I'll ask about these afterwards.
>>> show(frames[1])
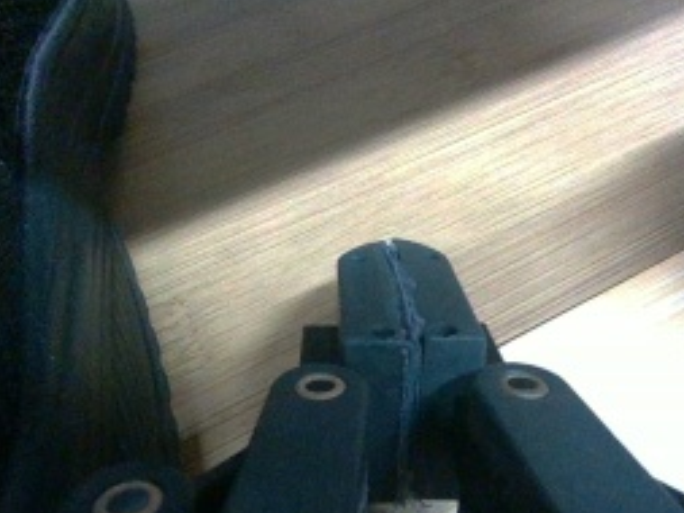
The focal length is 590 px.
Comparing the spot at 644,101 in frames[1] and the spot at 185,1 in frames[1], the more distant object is the spot at 185,1 in frames[1].
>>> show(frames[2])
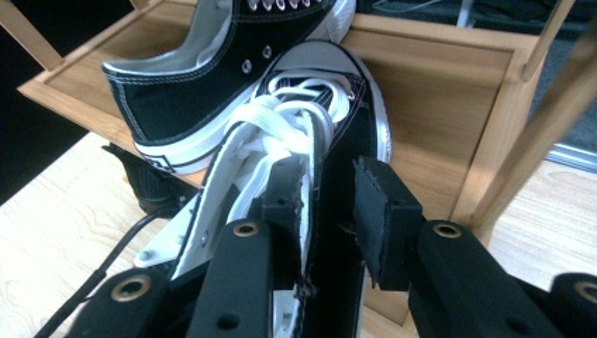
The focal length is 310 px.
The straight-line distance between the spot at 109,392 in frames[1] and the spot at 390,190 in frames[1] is 7.6 cm.
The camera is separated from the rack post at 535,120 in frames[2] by 9.5 cm.
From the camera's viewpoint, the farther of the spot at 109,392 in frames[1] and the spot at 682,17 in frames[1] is the spot at 682,17 in frames[1].
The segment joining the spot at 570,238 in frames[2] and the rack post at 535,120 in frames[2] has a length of 32.2 cm.
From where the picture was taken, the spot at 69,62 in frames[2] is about 35.5 cm away.
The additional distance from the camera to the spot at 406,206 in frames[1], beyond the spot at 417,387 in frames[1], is 5.5 cm.
